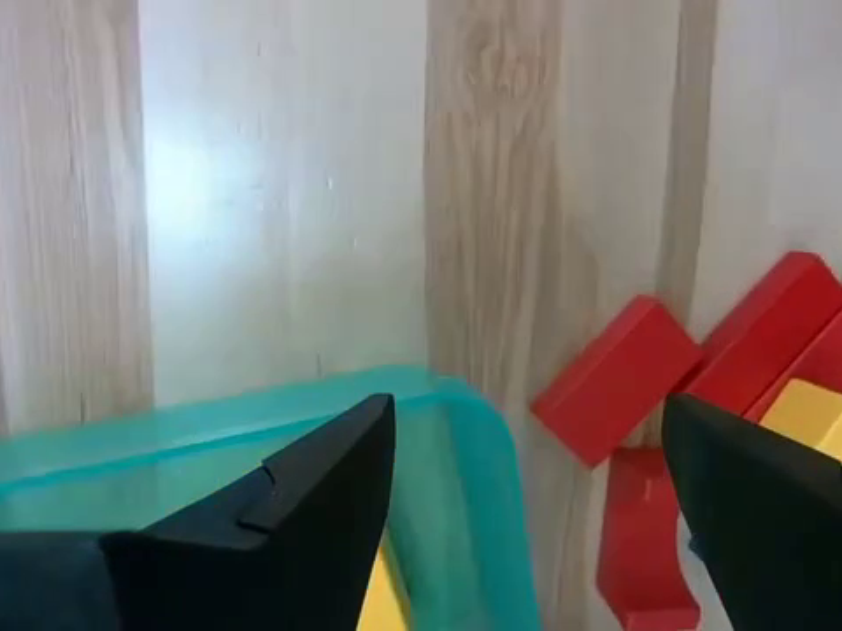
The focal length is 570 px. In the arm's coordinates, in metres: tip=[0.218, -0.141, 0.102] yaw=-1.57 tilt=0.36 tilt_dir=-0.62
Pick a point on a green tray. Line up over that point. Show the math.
Green tray: pixel (430, 402)
Going straight down, the gripper lands at: (444, 359)
Gap right in the image ≈ -0.005 m
Gap up in the image ≈ -0.015 m
Image right, in the arm's axes = (cos(yaw), sin(yaw)) = (cos(-1.57), sin(-1.57)) = (0.001, -1.000)
Image up, in the arm's axes = (-sin(yaw), cos(yaw)) = (1.000, 0.001)
Move = gap right · image right + gap up · image up = -0.005 · (0.001, -1.000) + (-0.015) · (1.000, 0.001) = (-0.015, 0.005) m
New position = tip + move = (0.218, -0.141) + (-0.015, 0.005) = (0.203, -0.136) m
Length of the move = √((-0.015)² + 0.005²) = 0.016 m
Lined up before moving (within 0.02 m)? 0.016 < 0.02, so yes
